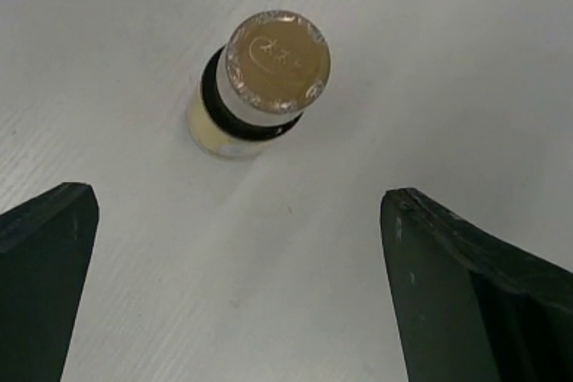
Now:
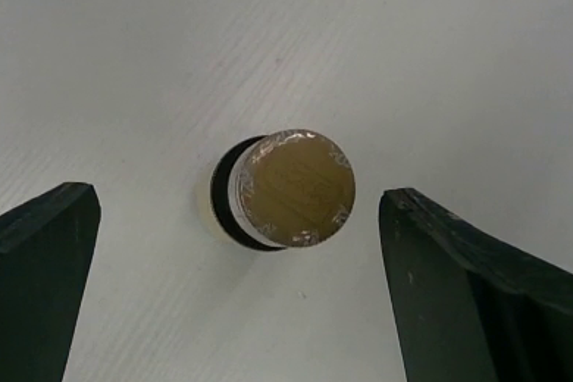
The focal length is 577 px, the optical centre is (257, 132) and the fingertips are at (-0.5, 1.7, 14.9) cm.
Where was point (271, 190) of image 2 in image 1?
[254, 63]
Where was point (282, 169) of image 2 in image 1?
[265, 45]
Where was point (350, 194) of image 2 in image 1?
[325, 70]
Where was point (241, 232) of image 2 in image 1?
[229, 119]
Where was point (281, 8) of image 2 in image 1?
out of view
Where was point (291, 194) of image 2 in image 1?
[272, 67]
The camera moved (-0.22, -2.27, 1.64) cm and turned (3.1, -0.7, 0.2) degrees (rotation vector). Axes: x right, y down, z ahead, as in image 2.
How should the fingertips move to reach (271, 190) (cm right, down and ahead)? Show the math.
Match in image 1: (254, 63)
Lens distortion: small
Corrected for the turn = (254, 63) rotated by (-3.1, 0.7, -0.2) degrees = (261, 94)
Disparity in y = 94 − 190 = -96 px
Pixels from centre = 94 − 132 = -38 px
Depth = (focal length × move down − pixels from centre × move ahead) ÷ disparity = (577 × (-2.27) − (-38) × 1.64) ÷ (-96) = (-1309.79 − (-62.32)) ÷ (-96) = -1247.47 ÷ (-96) = 13.0 cm
Right of the camera = (x − centre x) × depth ÷ focal length = (271 − 257) × 13.0 ÷ 577 = 0.3 cm
Down from the camera = (y − centre y) × depth ÷ focal length = (190 − 132) × 13.0 ÷ 577 = 1.3 cm
From the fingertips = (right, down, depth) − fingertips = (0.3, 1.3, 13.0) − (-0.5, 1.7, 14.9) = (0.8, -0.4, -1.9) cm
Would the fingertips close on that exact spot? maybe
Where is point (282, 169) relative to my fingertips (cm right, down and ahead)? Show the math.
Match in image 1: (265, 45)
Lens distortion: small
Corrected for the turn = (265, 45) rotated by (-3.1, 0.7, -0.2) degrees = (272, 77)
Disparity in y = 77 − 169 = -92 px
Pixels from centre = 77 − 132 = -55 px
Depth = (focal length × move down − pixels from centre × move ahead) ÷ disparity = (577 × (-2.27) − (-55) × 1.64) ÷ (-92) = (-1309.79 − (-90.2)) ÷ (-92) = -1219.59 ÷ (-92) = 13.3 cm
Right of the camera = (x − centre x) × depth ÷ focal length = (282 − 257) × 13.3 ÷ 577 = 0.6 cm
Down from the camera = (y − centre y) × depth ÷ focal length = (169 − 132) × 13.3 ÷ 577 = 0.9 cm
From the fingertips = (right, down, depth) − fingertips = (0.6, 0.9, 13.3) − (-0.5, 1.7, 14.9) = (1.1, -0.8, -1.6) cm
Would the fingertips close on that exact spot? maybe
